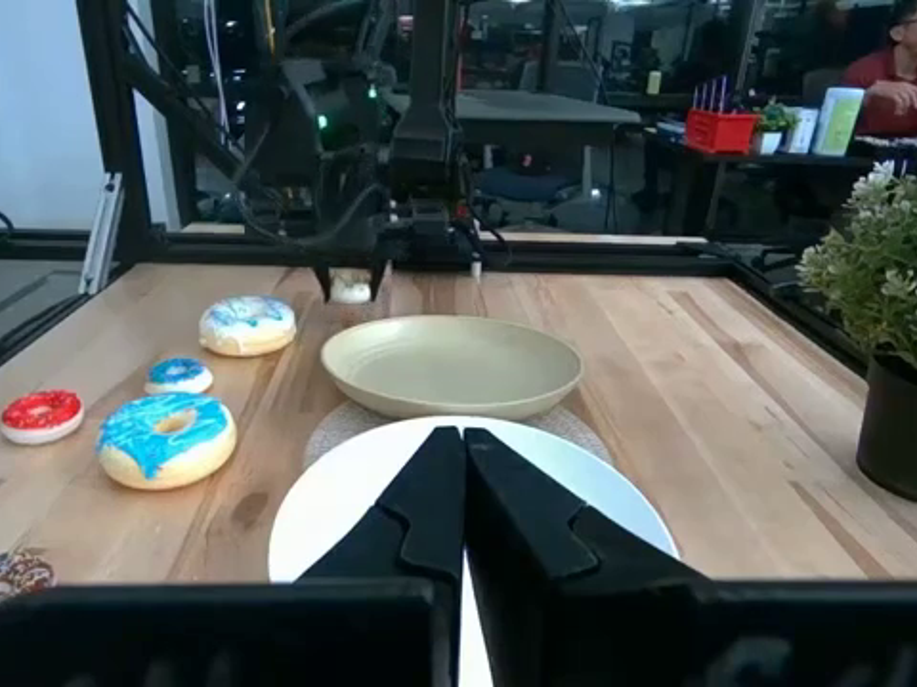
If the potted plant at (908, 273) and the white donut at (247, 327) were towed in a line straight toward the camera, would the white donut be in front?
Answer: no
Scanning the image from left to right, is the white donut passed before the potted plant?
Answer: yes
If you extend the line from the white donut through the potted plant beyond the potted plant, does it keep heading left or right horizontally?
Answer: right
Under the rule 'ignore the potted plant unless it is the farther of it and the white donut from the lens', is the potted plant ignored?
Answer: yes
